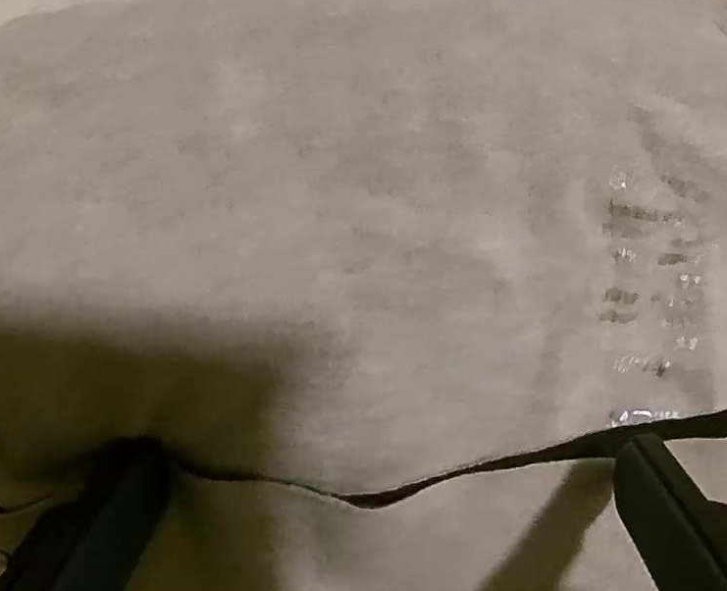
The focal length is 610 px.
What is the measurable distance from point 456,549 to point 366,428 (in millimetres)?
33

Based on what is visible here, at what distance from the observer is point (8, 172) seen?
9.9 cm

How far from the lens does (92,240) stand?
3.87 inches

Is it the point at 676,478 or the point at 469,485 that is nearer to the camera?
the point at 676,478

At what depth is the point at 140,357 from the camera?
0.100m

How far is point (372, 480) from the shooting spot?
0.113 meters

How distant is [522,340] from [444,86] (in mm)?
53

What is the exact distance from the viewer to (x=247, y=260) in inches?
4.09

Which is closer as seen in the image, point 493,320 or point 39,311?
point 39,311

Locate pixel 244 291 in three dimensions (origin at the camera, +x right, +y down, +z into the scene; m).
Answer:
(-0.021, -0.001, 0.103)

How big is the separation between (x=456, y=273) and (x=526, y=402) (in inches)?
1.20

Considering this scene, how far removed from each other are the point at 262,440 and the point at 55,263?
0.162 ft

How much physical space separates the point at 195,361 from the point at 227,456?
0.021m

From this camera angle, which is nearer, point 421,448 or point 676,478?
point 676,478

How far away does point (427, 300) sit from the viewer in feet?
0.370

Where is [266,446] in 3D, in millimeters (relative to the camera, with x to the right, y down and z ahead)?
(-18, 28, 108)

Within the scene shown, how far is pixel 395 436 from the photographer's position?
11.1 cm

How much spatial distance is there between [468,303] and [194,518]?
6.9cm

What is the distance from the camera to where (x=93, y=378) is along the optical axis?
0.324 ft

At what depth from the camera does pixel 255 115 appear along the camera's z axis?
4.24 inches

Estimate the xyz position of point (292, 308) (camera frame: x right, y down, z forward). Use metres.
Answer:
(-0.012, 0.002, 0.104)
